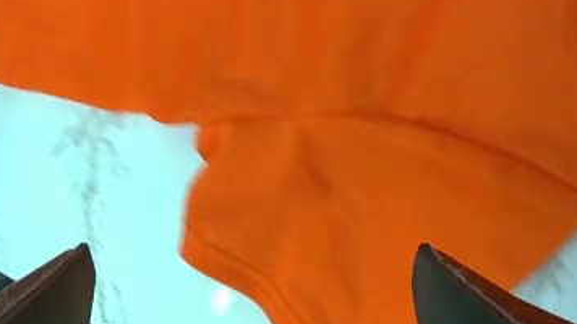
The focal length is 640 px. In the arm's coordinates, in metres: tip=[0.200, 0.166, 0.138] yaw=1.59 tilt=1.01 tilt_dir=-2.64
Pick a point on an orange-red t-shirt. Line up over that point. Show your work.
Orange-red t-shirt: at (427, 7)
Where the gripper would land: (442, 221)
Error right in the picture ≈ -0.004 m
Error up in the picture ≈ 0.084 m
Picture right, in the arm's axes = (cos(yaw), sin(yaw)) = (cos(1.59), sin(1.59)) = (-0.019, 1.000)
Picture up, in the arm's axes = (-sin(yaw), cos(yaw)) = (-1.000, -0.019)
Move = error right * picture right + error up * picture up = -0.004 * (-0.019, 1.000) + 0.084 * (-1.000, -0.019) = (-0.084, -0.006) m
New position = tip + move = (0.200, 0.166) + (-0.084, -0.006) = (0.116, 0.160) m
Length of the move = sqrt((-0.084)^2 + (-0.006)^2) = 0.084 m
Lined up already (within 0.02 m)? 0.084 >= 0.02, so no
